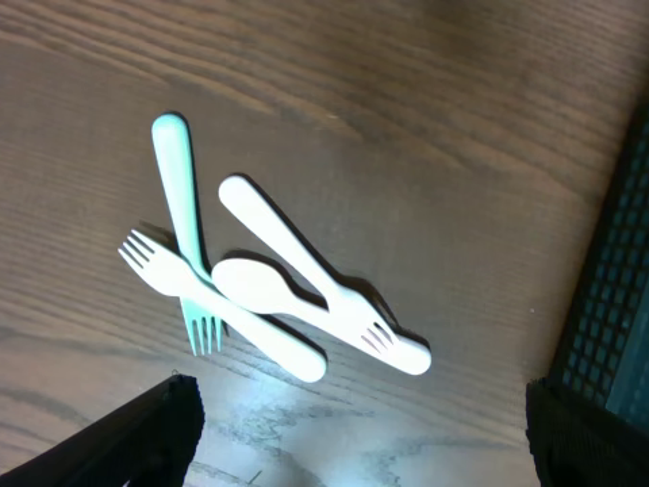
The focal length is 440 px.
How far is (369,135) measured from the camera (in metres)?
0.299

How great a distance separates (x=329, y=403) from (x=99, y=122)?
0.249 metres

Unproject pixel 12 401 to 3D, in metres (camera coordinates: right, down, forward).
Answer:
(-0.217, 0.110, 0.321)

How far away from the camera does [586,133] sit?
29.2 cm

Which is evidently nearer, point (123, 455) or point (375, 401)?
point (123, 455)

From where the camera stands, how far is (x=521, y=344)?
0.302 metres

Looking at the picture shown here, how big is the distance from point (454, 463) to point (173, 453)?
0.277 meters

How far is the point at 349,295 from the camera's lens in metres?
0.289

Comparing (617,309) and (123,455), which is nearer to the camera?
(123,455)

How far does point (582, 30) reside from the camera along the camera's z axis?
11.34 inches

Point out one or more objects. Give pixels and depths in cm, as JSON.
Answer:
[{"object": "white fork", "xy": [227, 314], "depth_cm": 30.2}, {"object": "white spoon", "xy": [254, 286], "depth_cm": 29.8}, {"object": "teal fork", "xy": [175, 190], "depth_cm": 30.2}]

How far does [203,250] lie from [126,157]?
8.1 centimetres

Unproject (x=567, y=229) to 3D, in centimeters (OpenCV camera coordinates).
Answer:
(17.1, -1.0, 29.6)

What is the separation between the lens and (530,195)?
11.65 inches

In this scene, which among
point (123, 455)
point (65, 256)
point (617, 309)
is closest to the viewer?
point (123, 455)

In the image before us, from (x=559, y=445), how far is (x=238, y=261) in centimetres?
24.2

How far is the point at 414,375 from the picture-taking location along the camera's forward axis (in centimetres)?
30.7

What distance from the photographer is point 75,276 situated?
1.030 ft
